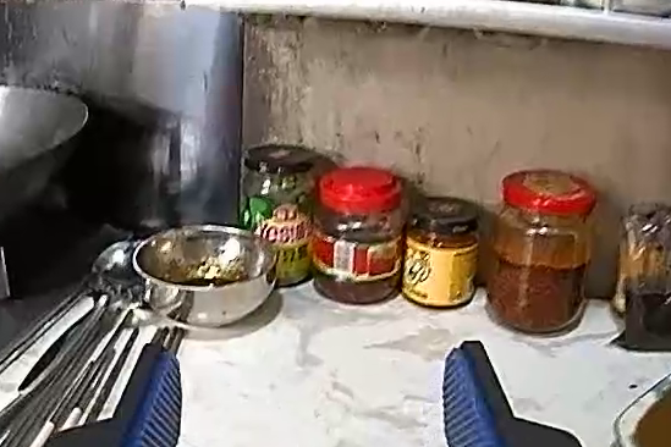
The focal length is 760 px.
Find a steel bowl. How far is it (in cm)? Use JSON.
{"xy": [207, 277], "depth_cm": 66.1}
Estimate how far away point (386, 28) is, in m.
0.681
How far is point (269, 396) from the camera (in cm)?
55.6
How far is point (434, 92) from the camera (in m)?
0.688
